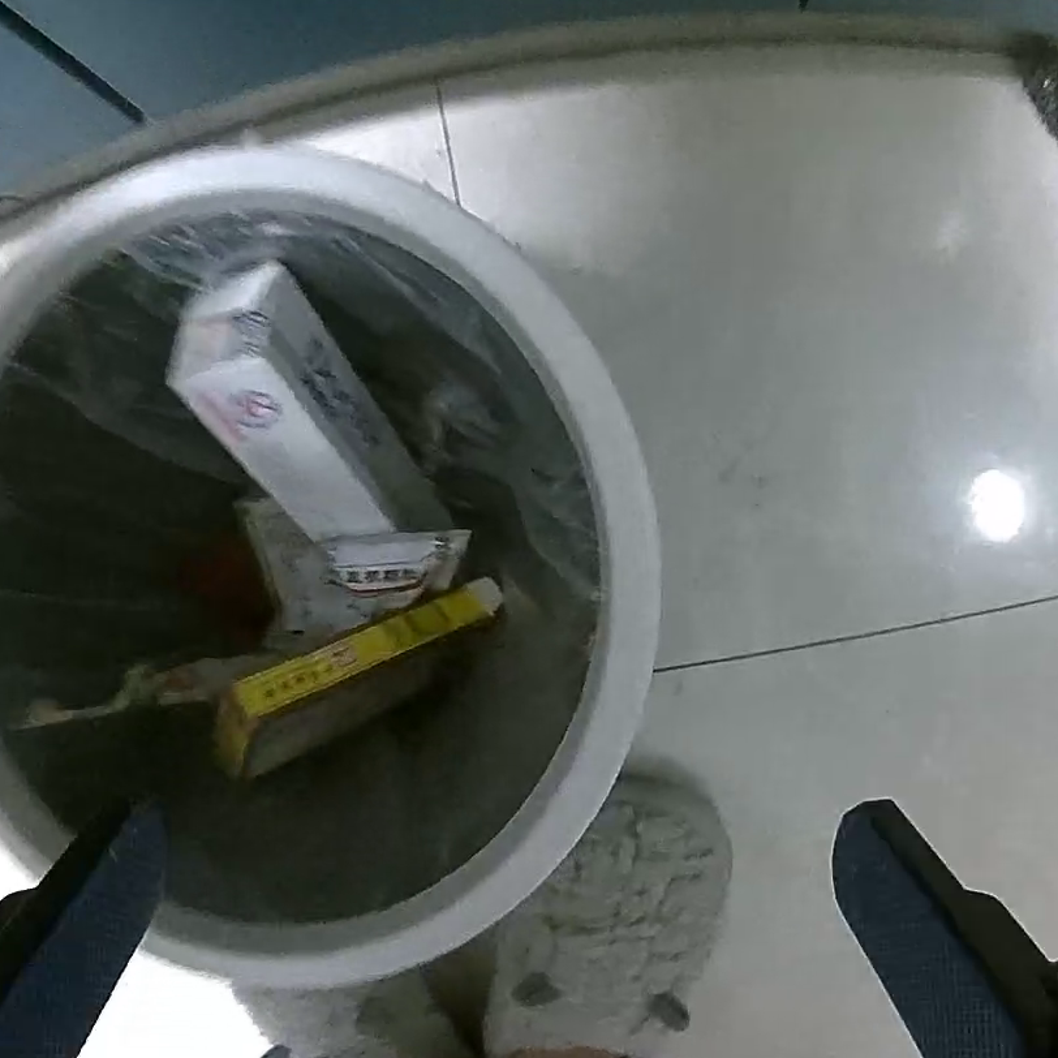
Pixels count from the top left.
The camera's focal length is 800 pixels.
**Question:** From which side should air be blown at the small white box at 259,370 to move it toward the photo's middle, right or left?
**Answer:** left

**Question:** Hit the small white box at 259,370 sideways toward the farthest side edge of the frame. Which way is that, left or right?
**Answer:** right

